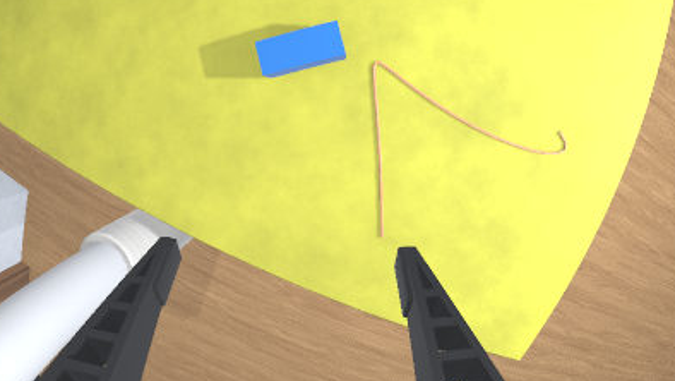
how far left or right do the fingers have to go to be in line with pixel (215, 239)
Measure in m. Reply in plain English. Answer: Measured sideways from the fingers, the position of pixel (215, 239) is 0.114 m to the left.
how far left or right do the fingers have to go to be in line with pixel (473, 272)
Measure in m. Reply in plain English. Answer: Measured sideways from the fingers, the position of pixel (473, 272) is 0.178 m to the right.
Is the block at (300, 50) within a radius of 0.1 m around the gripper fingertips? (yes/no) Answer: no
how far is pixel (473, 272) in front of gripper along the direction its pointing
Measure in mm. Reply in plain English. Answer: Pixel (473, 272) lies ahead of the gripper tips, along the gripper axis, by 192 mm.
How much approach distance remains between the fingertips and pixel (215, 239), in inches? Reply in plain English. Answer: For the fingertips to be even with pixel (215, 239), the arm must advance 8.7 in.
